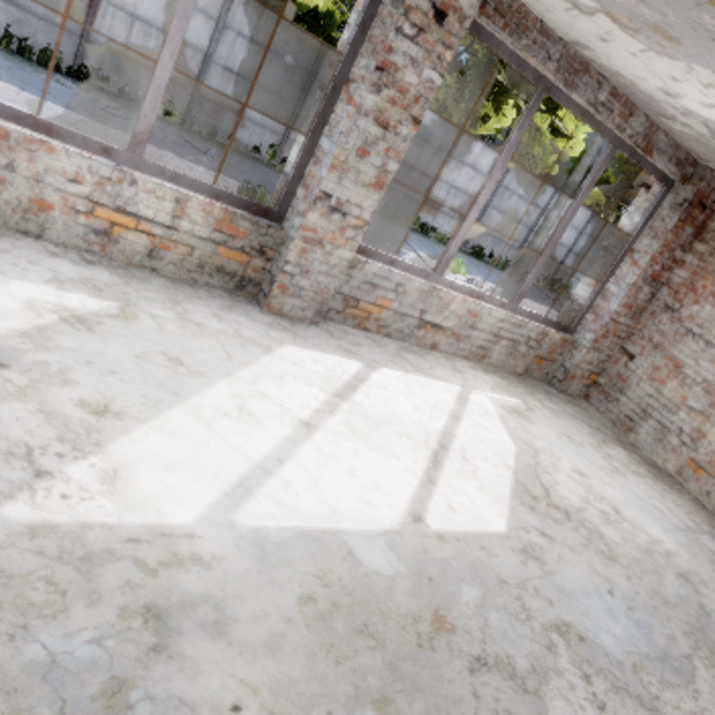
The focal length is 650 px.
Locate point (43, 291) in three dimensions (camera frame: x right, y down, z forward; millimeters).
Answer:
(-1967, -389, 4343)

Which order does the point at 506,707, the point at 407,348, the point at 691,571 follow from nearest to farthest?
the point at 506,707, the point at 691,571, the point at 407,348

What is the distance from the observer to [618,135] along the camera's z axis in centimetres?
701

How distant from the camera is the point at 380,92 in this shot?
5303 mm

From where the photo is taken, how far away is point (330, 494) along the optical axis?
3.78 meters

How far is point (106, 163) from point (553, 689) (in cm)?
450

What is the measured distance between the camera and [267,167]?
20.1 m

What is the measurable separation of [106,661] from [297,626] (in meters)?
0.81

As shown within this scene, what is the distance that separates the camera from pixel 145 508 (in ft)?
9.77

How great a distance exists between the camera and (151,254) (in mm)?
5408

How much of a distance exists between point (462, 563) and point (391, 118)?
3.59 meters

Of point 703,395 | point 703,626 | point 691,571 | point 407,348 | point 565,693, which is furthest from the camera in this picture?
point 703,395

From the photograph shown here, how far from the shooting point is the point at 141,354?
13.8 ft

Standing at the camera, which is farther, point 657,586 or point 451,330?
point 451,330

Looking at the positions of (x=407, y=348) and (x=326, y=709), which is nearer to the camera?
(x=326, y=709)

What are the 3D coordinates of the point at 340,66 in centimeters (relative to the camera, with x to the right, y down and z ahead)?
(-11, -226, 539)

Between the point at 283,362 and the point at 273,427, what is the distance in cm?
105

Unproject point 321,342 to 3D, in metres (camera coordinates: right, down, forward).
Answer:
(-0.29, -0.11, 5.92)

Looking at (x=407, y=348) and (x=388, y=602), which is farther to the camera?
(x=407, y=348)

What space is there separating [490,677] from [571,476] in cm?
332

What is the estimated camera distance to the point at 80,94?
1613cm

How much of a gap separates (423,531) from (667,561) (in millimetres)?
2722

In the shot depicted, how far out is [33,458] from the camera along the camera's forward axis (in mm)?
2950
